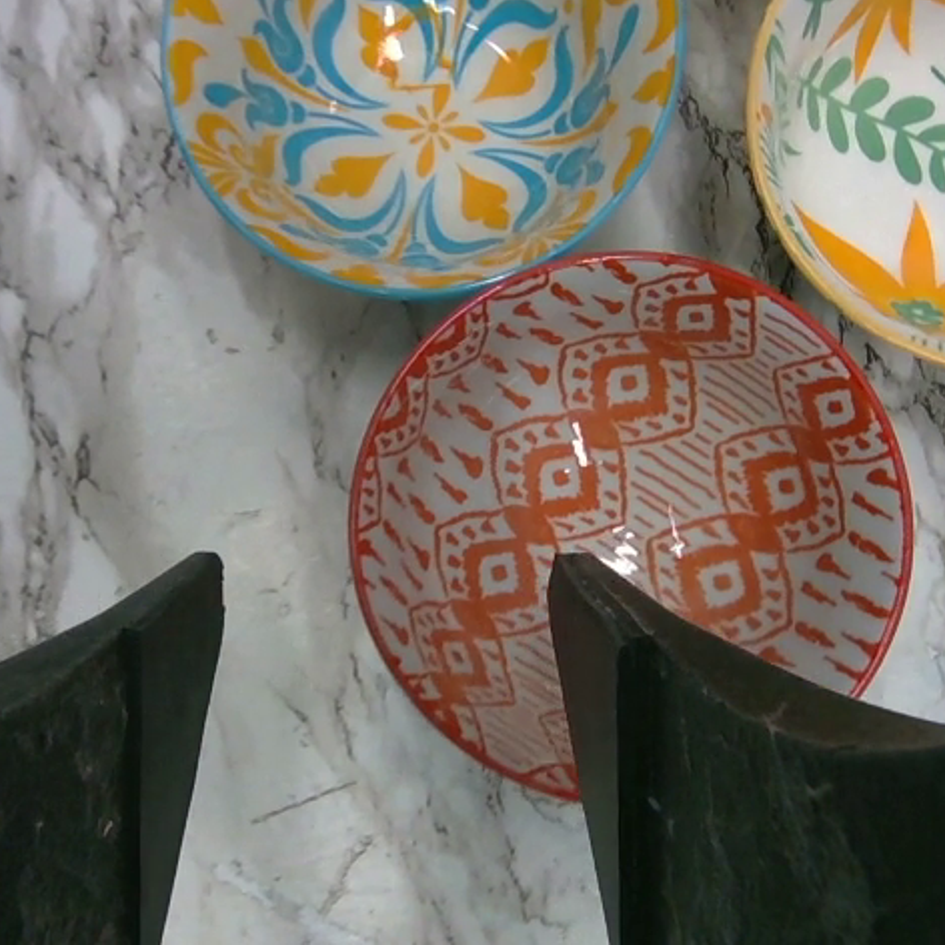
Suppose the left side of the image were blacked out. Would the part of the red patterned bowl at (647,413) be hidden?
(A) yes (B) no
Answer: (B) no
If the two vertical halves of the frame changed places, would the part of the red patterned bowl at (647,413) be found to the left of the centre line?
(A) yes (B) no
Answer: (A) yes
